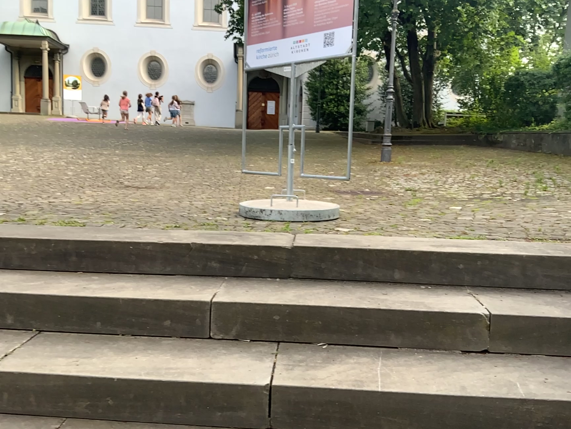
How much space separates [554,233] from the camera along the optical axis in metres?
2.78

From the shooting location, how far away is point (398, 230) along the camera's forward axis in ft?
8.79

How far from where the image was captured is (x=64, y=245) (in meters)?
2.35

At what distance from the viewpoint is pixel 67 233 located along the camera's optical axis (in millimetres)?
2414

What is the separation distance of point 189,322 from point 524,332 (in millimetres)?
1192

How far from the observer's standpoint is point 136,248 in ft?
7.65

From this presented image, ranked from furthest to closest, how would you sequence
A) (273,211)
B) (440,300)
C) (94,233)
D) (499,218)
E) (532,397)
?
1. (499,218)
2. (273,211)
3. (94,233)
4. (440,300)
5. (532,397)

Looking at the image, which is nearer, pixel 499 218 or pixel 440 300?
pixel 440 300

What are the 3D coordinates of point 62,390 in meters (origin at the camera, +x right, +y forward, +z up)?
(-0.69, 1.65, -0.55)

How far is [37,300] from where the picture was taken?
2.03 m

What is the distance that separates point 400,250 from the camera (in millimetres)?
2347

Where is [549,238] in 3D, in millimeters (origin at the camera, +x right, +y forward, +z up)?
(1324, 2679, -119)

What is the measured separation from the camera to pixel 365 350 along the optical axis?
1.91 m

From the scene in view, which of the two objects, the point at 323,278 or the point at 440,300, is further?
the point at 323,278

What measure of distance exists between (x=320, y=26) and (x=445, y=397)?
7.22 feet

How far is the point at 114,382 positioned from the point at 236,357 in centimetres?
40

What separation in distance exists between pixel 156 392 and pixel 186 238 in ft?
2.87

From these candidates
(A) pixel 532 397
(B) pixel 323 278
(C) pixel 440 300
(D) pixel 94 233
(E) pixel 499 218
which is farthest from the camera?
(E) pixel 499 218

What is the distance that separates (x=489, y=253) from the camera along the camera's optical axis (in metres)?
2.33

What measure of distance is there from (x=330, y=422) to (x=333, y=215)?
4.70ft

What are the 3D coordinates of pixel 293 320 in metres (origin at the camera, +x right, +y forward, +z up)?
(0.03, 1.93, -0.38)

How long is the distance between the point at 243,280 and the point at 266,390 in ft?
1.87

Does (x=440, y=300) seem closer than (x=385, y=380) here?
No
